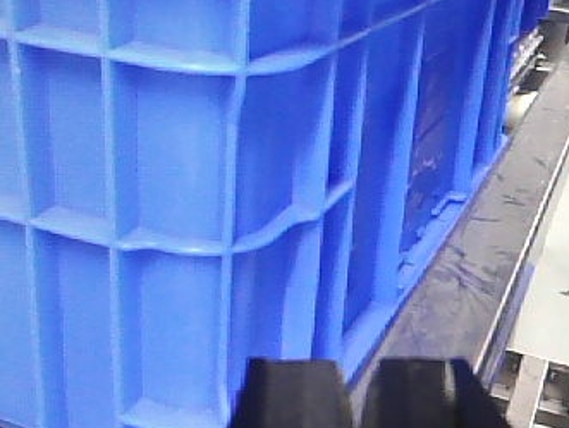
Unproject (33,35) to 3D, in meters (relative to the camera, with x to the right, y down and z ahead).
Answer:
(-0.061, -0.044, 0.215)

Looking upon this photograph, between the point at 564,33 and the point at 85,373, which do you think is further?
the point at 564,33

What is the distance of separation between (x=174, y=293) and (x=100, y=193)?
33mm

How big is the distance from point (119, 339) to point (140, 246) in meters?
0.030

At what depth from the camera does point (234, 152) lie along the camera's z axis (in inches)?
8.33

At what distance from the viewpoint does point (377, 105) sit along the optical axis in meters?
0.309

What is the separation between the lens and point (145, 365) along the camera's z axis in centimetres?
25.3

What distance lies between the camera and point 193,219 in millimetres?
225

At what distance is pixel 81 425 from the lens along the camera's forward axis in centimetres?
27.4

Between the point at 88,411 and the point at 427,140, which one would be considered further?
the point at 427,140

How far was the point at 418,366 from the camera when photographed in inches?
4.34

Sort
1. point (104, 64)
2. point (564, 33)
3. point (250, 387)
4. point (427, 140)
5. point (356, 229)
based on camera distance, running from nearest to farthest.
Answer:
point (250, 387) → point (104, 64) → point (356, 229) → point (427, 140) → point (564, 33)

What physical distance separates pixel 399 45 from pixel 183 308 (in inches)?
5.26

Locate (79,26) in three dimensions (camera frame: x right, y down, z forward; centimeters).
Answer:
(-4.9, -4.6, 21.4)

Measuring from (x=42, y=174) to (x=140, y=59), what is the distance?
50 millimetres

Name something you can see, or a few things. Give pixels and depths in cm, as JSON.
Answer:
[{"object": "large blue shelf box", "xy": [153, 98], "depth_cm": 21.4}, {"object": "dark strip", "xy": [495, 238], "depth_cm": 42.8}]

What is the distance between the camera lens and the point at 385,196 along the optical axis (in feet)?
1.144

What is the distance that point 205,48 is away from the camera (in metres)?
0.205
